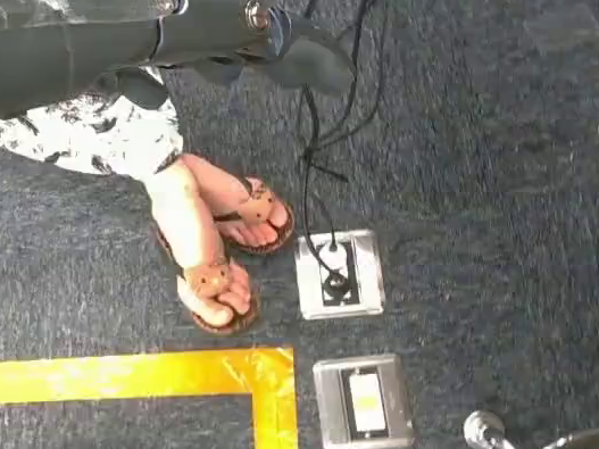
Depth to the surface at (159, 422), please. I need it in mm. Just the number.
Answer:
697
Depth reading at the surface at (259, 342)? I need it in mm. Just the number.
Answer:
716
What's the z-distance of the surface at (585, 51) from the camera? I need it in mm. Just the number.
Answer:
779
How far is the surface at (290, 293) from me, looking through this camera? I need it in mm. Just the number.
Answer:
728
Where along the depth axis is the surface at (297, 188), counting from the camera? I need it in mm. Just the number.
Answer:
759
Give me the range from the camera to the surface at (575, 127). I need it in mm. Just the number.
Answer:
757
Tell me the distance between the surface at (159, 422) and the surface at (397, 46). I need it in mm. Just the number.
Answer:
688
